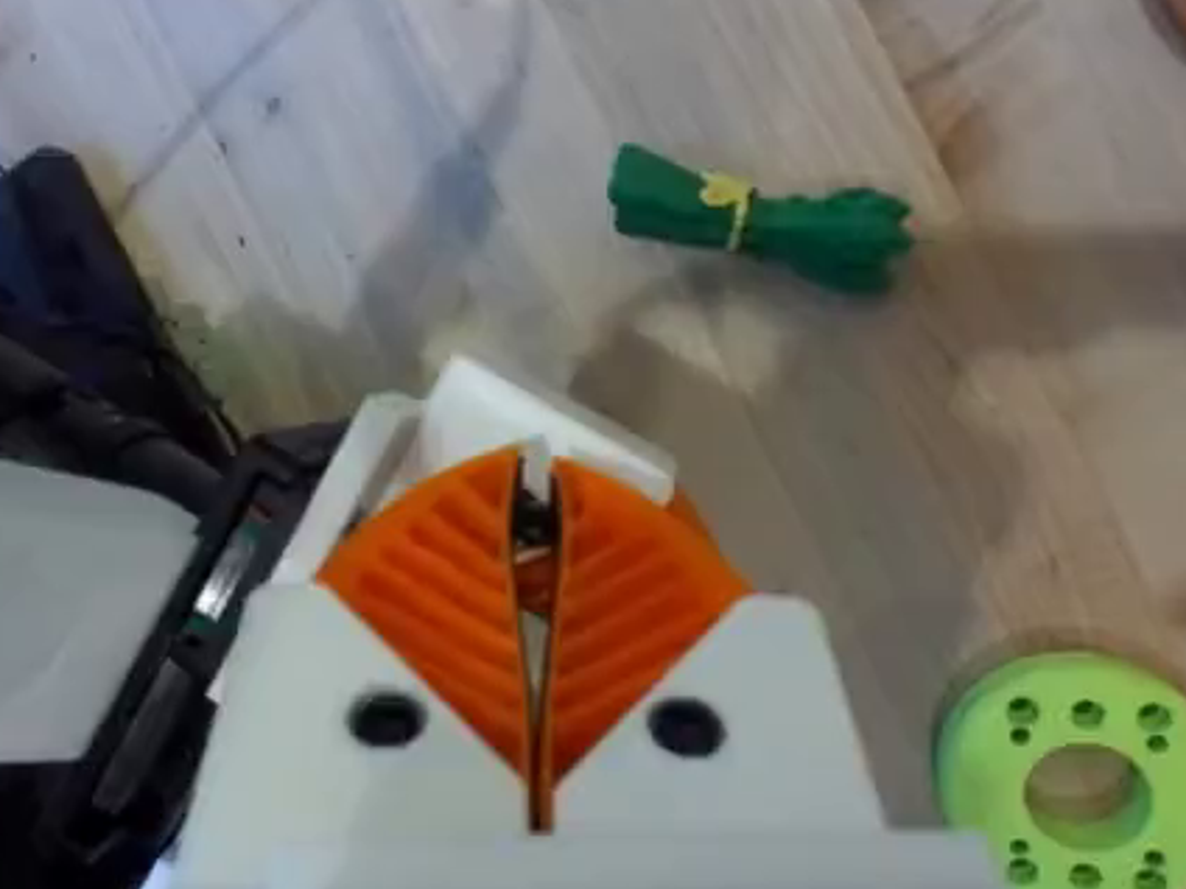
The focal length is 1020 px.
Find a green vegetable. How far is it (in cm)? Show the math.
Position in the image: (762, 213)
Edge pixels: (608, 194), (908, 249)
Size in pixels = sqrt((908 - 608)^2 + (249 - 194)^2) = 305 px
Actual size: about 9.3 cm
Depth = focal length * actual size / size in pixels = 1020 * 9.3 / 305 = 31.1 cm
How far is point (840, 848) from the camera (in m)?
0.10
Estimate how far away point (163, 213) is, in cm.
40.6
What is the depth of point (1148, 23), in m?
0.29
